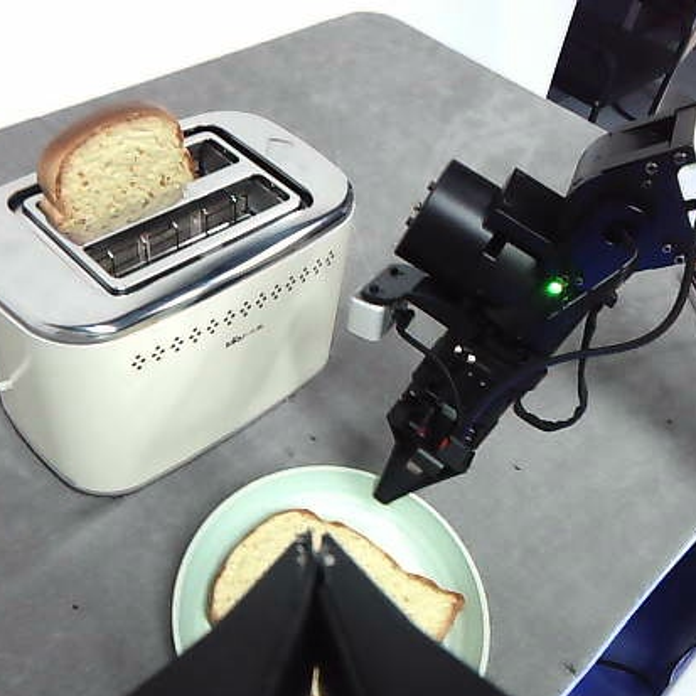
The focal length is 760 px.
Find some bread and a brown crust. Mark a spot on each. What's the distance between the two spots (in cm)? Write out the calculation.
Bread: at (120, 164), depth ≈ 48.6 cm
Brown crust: at (59, 150), depth ≈ 46.0 cm
Offset across the image ≈ 2.9 cm
Depth offset = 48.6 - 46.0 = 2.6 cm
Straight-line distance = sqrt(offset across the image^2 + depth offset^2) = sqrt(2.9^2 + 2.6^2) = 3.9 cm
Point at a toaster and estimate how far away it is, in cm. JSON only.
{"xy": [139, 344], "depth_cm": 44.1}
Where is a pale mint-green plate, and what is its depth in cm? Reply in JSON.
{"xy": [408, 530], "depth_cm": 55.2}
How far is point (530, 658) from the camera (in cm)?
51.3
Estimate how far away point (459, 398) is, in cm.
45.6
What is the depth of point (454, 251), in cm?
40.8
